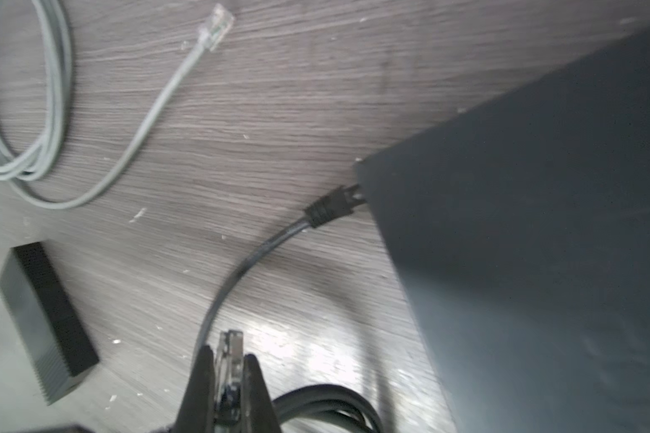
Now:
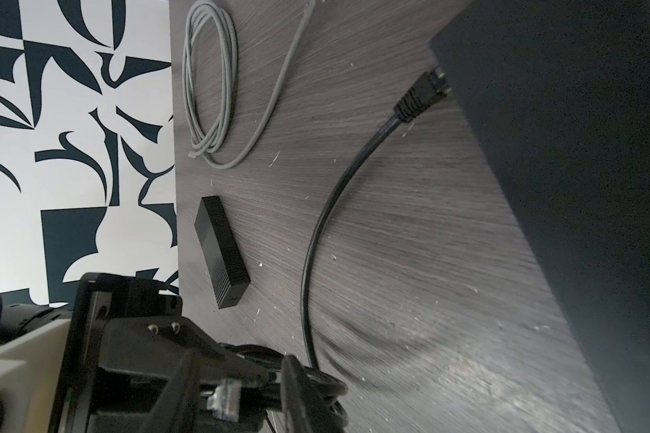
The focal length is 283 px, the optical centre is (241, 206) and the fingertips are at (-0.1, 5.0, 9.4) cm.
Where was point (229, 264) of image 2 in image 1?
[66, 344]
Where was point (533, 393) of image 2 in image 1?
out of view
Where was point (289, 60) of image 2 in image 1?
[162, 103]
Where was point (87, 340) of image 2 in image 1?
out of view
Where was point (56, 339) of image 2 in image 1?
out of view
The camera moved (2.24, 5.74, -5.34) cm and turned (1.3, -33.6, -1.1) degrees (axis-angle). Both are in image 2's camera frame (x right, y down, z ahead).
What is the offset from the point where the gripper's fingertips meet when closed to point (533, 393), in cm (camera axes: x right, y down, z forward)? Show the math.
Match in image 1: out of view, so can't triangulate
Depth by eye ~ 12.2 cm
Right of the camera ~ 12.7 cm
Down from the camera ~ 7.6 cm
Offset = (right, down, depth) - fingertips = (12.7, 7.6, 12.2) - (-0.1, 5.0, 9.4) = (12.8, 2.6, 2.8) cm
Between the fingers? no
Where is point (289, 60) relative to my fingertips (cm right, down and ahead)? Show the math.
Match in image 1: (162, 103)
Lens distortion: small, but non-square pixels can throw off triangulation
Depth by eye ~ 24.7 cm
Right of the camera ~ 4.2 cm
Down from the camera ~ -12.0 cm
Offset = (right, down, depth) - fingertips = (4.2, -12.0, 24.7) - (-0.1, 5.0, 9.4) = (4.3, -17.0, 15.3) cm
Between the fingers? no
